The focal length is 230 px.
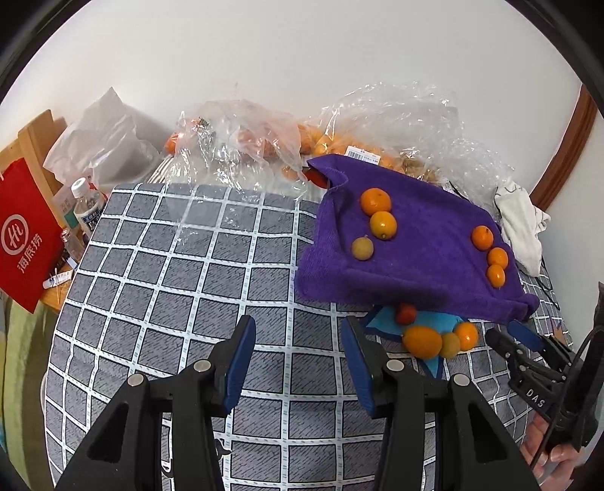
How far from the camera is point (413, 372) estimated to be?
7.0 centimetres

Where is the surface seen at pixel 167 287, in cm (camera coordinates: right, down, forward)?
(-12.3, 2.3, 19.2)

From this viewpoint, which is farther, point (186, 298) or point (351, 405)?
point (186, 298)

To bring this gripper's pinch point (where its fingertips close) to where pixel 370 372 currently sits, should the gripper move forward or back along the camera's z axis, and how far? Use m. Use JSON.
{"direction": "back", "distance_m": 0.058}

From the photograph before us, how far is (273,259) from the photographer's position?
227 millimetres

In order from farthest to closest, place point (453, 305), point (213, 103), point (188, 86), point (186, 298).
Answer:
point (188, 86), point (213, 103), point (453, 305), point (186, 298)

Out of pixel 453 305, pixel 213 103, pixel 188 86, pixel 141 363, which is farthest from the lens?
pixel 188 86

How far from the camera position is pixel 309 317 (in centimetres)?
20.1

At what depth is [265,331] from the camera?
0.188 metres

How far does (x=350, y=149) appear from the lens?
34.5 cm

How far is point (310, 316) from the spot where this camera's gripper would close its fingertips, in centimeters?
7.3

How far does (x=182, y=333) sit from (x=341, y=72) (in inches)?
18.13

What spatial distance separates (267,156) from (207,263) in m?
0.163

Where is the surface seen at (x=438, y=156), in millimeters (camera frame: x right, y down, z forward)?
(269, -204, 355)

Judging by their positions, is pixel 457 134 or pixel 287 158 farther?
pixel 457 134

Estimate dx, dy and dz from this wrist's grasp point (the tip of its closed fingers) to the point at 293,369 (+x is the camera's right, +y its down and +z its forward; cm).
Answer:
(-0.3, 5.0, 4.0)

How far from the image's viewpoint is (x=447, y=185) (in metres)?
0.345

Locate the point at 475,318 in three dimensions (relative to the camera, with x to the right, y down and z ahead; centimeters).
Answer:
(22.9, 7.2, 22.9)

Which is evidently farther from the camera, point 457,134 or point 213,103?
point 457,134

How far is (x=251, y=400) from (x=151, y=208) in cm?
23.8

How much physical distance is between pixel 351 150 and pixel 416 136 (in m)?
0.149

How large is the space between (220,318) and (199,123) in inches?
10.09

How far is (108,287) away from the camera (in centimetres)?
17.5

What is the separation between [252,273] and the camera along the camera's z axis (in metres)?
0.218

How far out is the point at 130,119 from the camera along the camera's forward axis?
27.6 cm

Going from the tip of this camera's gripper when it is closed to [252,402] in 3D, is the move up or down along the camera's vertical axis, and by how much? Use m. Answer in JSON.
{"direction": "down", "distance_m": 0.072}

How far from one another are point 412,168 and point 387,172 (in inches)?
3.57
